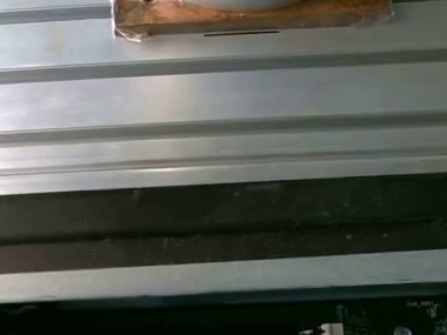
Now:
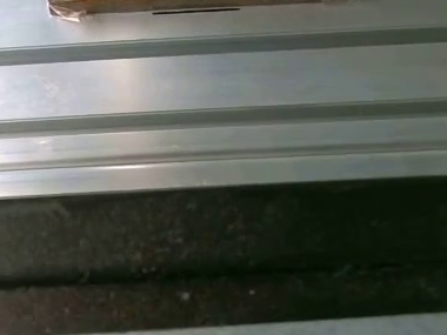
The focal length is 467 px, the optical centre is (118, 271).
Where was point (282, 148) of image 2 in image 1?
[319, 153]
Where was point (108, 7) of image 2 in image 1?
[166, 30]
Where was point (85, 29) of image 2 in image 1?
[146, 49]
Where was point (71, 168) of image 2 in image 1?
[135, 169]
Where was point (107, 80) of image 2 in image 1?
[166, 93]
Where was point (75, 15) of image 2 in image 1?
[138, 37]
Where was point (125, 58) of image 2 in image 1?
[181, 74]
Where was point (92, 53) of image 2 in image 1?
[152, 69]
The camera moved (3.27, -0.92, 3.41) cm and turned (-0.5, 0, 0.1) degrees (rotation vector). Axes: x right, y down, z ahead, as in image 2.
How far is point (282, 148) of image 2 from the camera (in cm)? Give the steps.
In image 1: (319, 153)
Lens distortion: small
Without the rotation = (319, 153) rotated by (0.5, 0, -0.1) degrees = (319, 148)
Disparity in x = 319 - 282 = 37 px
Pixels from centre = 319 - 118 = 201 px
Depth = (focal length * move right - pixels from centre * move ahead) / disparity = (467 * 3.27 - 201 * 3.41) / 37 = (1527.09 - 685.41) / 37 = 841.68 / 37 = 22.7 cm
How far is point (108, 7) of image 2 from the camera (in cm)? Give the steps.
In image 1: (166, 30)
Lens distortion: small
Without the rotation = (166, 30) rotated by (0.5, 0, -0.1) degrees = (166, 25)
Disparity in x = 166 - 108 = 58 px
Pixels from centre = 166 - 118 = 48 px
Depth = (focal length * move right - pixels from centre * move ahead) / disparity = (467 * 3.27 - 48 * 3.41) / 58 = (1527.09 - 163.68) / 58 = 1363.41 / 58 = 23.5 cm
